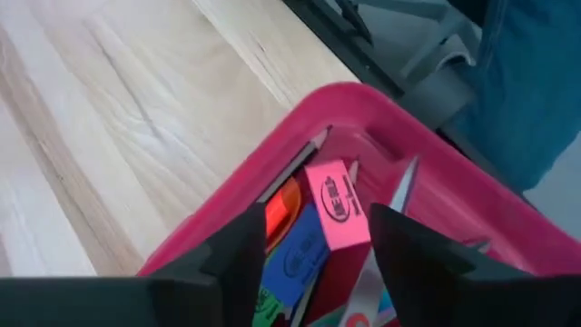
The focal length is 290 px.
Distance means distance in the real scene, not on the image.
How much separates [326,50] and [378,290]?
136 millimetres

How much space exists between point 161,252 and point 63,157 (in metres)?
0.11

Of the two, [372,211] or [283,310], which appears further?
[283,310]

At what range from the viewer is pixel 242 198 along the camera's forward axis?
14.4cm

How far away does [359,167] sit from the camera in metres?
0.16

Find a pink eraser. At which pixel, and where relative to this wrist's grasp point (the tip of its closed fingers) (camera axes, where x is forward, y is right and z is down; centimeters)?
(339, 205), offset (2.4, 1.1, -0.1)

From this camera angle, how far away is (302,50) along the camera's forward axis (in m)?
0.18

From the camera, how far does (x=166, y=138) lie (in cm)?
17.7

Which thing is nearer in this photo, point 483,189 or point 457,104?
point 483,189

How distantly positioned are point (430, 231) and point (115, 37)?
0.22 meters

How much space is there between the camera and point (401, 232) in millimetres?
81

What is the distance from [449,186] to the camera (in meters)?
0.14

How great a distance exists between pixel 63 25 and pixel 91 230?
0.15 m

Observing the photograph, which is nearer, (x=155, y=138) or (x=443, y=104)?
(x=443, y=104)

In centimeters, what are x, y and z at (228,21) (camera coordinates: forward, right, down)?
(19.2, -4.2, -9.5)

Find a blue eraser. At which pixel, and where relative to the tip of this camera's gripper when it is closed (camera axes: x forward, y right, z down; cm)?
(295,259), offset (2.6, -0.9, 2.4)

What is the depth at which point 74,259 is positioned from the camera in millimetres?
166

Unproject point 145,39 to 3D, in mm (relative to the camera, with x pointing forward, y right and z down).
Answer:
(195, -99, -85)

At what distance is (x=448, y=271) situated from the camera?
61mm
